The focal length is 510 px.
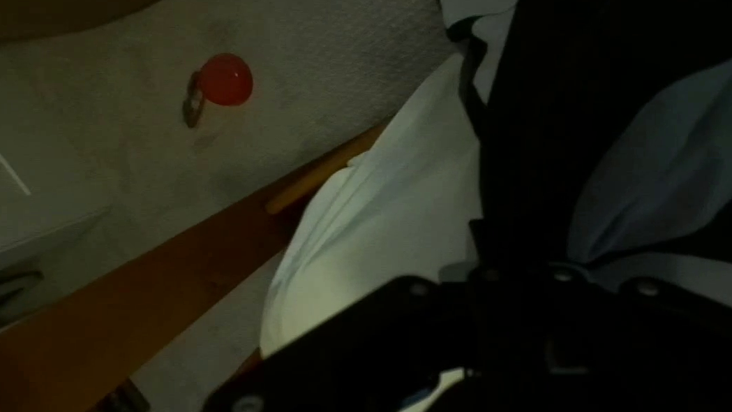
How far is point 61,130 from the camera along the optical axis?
4.625 feet

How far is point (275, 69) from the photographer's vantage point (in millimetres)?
1156

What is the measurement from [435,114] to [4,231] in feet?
3.790

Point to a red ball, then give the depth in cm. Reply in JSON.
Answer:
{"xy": [225, 79], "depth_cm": 115.1}

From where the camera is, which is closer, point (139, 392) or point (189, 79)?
point (189, 79)

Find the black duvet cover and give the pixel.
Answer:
(683, 149)

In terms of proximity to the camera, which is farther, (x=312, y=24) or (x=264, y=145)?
(x=264, y=145)

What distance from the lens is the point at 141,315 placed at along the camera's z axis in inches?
16.90

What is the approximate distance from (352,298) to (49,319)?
0.211 m

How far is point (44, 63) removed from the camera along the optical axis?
1.350m

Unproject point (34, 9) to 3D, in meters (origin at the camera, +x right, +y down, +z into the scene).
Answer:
(-0.606, -0.362, 0.980)

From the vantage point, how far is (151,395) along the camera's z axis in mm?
1658

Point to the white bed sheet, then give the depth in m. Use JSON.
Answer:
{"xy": [398, 204], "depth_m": 0.398}

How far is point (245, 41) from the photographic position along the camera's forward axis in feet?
3.802

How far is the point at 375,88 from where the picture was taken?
1090 millimetres

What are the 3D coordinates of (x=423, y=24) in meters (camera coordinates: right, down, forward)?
(0.116, -0.363, 1.012)

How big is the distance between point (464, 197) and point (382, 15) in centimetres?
76.8

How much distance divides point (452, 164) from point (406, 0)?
73.3cm

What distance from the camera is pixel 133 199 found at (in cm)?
140.8
